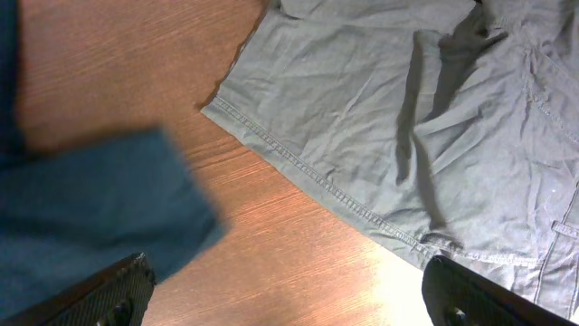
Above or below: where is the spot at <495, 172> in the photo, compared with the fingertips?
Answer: In the photo, the spot at <495, 172> is above the fingertips.
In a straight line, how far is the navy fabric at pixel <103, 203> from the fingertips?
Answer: The navy fabric at pixel <103, 203> is 36.9 cm away.
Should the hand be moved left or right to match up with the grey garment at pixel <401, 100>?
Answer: Right, as far as I can tell.
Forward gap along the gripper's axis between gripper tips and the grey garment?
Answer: Around 28.9 cm forward.
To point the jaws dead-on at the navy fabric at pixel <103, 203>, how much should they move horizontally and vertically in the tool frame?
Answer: To line the gripper up with the navy fabric at pixel <103, 203> in its own frame, it should move 23.9 cm left and 13.4 cm down.
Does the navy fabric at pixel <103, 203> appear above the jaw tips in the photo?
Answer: Yes.
